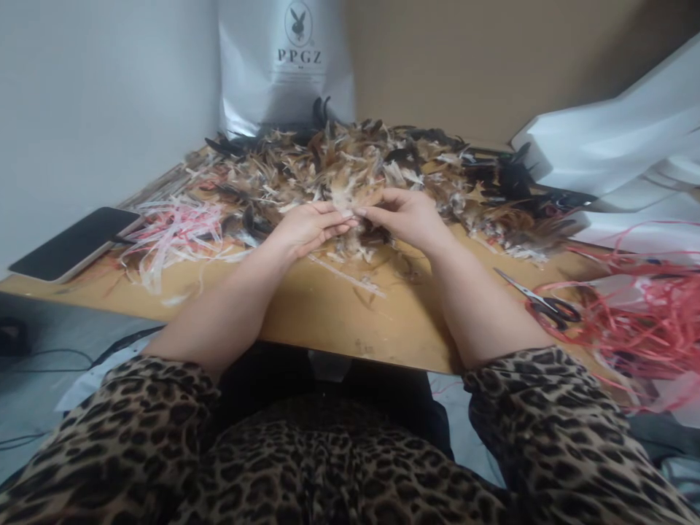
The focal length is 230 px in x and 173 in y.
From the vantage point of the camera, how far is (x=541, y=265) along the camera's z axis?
428 mm

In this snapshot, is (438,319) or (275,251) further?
(438,319)

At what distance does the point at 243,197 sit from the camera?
387mm

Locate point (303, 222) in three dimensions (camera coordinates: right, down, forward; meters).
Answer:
(-0.058, -0.065, 0.276)

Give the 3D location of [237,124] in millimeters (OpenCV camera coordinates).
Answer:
(-241, -394, 467)

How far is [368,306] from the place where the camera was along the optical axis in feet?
1.062

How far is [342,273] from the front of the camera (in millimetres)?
351

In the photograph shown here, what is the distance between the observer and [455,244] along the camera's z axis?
0.264m

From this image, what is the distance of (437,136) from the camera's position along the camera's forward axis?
2.012 feet

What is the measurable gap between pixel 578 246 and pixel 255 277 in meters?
0.546

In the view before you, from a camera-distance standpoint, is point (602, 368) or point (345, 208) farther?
point (602, 368)

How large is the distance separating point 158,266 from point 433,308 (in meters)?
0.397

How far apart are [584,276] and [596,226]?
11.6 centimetres

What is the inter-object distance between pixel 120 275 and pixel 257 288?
21.3cm

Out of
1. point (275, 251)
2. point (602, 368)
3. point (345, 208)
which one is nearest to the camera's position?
point (275, 251)

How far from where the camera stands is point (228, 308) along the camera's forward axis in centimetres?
23.0

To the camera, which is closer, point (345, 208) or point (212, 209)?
point (345, 208)

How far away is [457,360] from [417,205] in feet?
0.843

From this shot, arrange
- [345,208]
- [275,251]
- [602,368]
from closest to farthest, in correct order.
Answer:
[275,251] → [345,208] → [602,368]

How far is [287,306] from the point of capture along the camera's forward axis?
30.2 centimetres

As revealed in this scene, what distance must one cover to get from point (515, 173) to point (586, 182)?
14.1cm

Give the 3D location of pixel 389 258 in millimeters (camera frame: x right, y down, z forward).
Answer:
(64, -10, 387)

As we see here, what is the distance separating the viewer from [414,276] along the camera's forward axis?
14.57 inches
